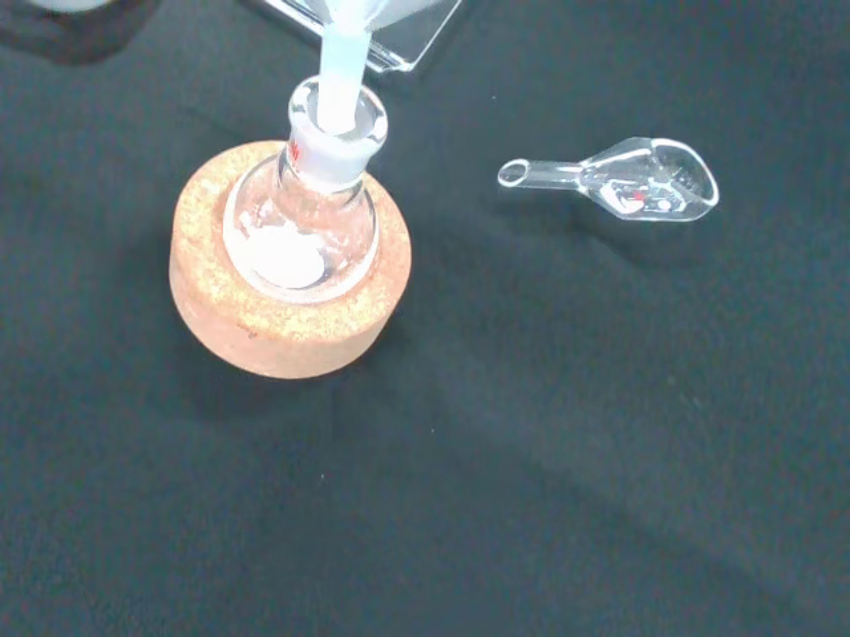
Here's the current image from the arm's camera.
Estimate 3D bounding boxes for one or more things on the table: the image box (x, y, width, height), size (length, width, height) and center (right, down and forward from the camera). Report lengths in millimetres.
- glass weighing funnel: [498, 137, 221, 85], [104, 32, 28], [82, -64, 352] mm

